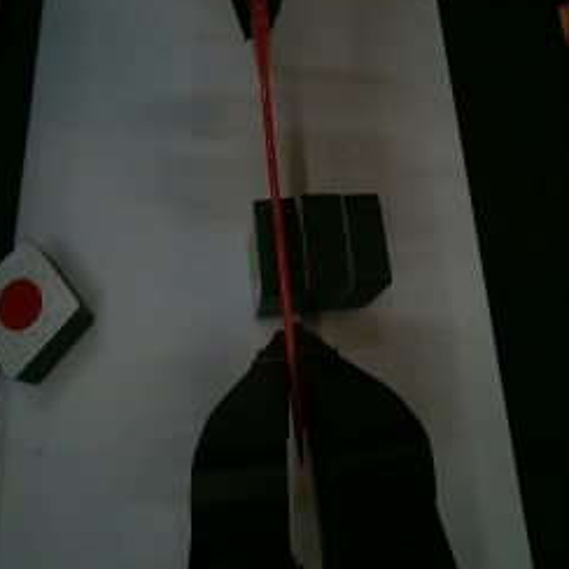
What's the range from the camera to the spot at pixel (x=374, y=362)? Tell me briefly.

7.5in.

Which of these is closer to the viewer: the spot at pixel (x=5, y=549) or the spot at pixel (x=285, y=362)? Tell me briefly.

Should be the spot at pixel (x=285, y=362).

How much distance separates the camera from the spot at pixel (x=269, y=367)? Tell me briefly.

Depth: 4.2in.

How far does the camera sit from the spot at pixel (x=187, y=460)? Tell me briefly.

Approximately 6.5in.

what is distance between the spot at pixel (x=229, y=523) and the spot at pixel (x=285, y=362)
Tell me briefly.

roughly 1.9in

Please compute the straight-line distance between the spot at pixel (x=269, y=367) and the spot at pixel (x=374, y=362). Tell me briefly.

3.9in or so.

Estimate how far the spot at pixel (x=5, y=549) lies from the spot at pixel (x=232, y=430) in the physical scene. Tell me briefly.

The distance is about 5.7in.

